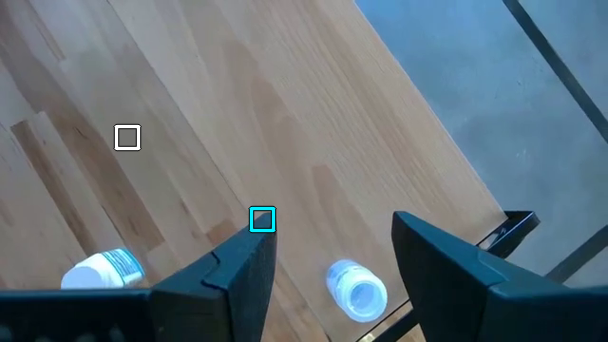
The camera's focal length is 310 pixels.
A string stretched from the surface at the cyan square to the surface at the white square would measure 15.1 inches.
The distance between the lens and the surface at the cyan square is 3.8 inches.
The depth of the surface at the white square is 15.8 inches.
